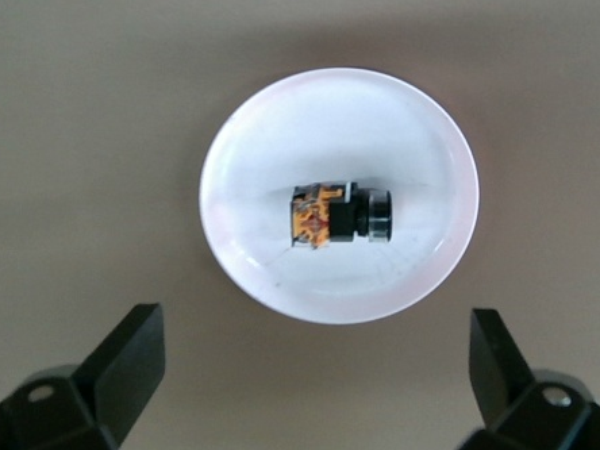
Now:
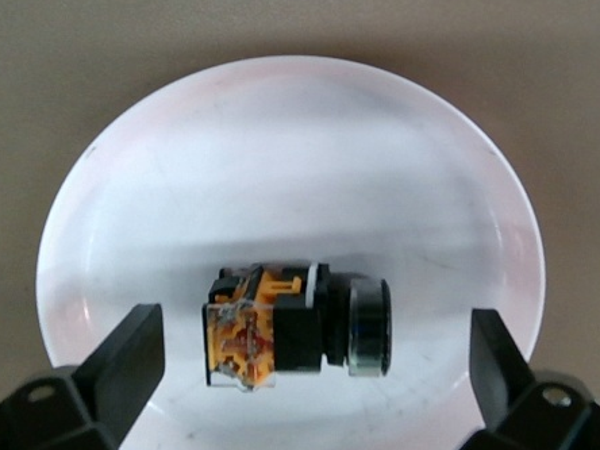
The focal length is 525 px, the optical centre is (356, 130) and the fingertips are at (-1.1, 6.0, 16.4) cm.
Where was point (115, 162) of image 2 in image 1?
[239, 126]
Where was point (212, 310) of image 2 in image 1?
[295, 204]
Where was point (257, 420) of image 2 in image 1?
[316, 275]
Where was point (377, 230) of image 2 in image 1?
[384, 163]
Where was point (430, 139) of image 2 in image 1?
[415, 113]
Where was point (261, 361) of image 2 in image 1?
[321, 233]
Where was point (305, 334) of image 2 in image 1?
[345, 218]
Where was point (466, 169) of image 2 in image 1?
[436, 130]
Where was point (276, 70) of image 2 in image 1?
[328, 76]
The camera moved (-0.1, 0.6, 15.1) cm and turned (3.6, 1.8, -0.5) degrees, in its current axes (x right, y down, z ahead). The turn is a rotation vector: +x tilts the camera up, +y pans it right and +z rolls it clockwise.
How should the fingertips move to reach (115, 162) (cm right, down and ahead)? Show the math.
Match in image 1: (239, 126)
Lens distortion: small
Corrected for the turn = (239, 126) rotated by (-3.6, -1.8, 0.5) degrees = (221, 158)
Shift in x = 221 - 115 = 106 px
Pixels from centre = 221 - 356 = -135 px
Depth = (focal length · move right - pixels from centre · move ahead) / shift = (525 · (-0.1) - (-135) · 15.1) / 106 = (-52.5 - (-2038.5)) / 106 = 1986 / 106 = 18.7 cm
Right of the camera = (x - centre x) · depth / focal length = (115 - 356) · 18.7 / 525 = -8.6 cm
Down from the camera = (y - centre y) · depth / focal length = (162 - 130) · 18.7 / 525 = 1.1 cm
From the fingertips = (right, down, depth) - fingertips = (-8.6, 1.1, 18.7) - (-1.1, 6.0, 16.4) = (-7.5, -4.9, 2.3) cm
Is that point where the fingertips would close? no
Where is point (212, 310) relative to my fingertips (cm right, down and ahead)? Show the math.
Match in image 1: (295, 204)
Lens distortion: small
Corrected for the turn = (295, 204) rotated by (-3.6, -1.8, 0.5) degrees = (277, 238)
Shift in y = 238 - 310 = -72 px
Pixels from centre = 238 - 130 = 108 px
Depth = (focal length · move down - pixels from centre · move ahead) / shift = (525 · 0.6 - 108 · 15.1) / (-72) = (315 - 1630.8) / (-72) = -1315.8 / (-72) = 18.3 cm
Right of the camera = (x - centre x) · depth / focal length = (212 - 356) · 18.3 / 525 = -5.0 cm
Down from the camera = (y - centre y) · depth / focal length = (310 - 130) · 18.3 / 525 = 6.3 cm
From the fingertips = (right, down, depth) - fingertips = (-5.0, 6.3, 18.3) - (-1.1, 6.0, 16.4) = (-3.9, 0.3, 1.9) cm
Is that point where the fingertips would close? no
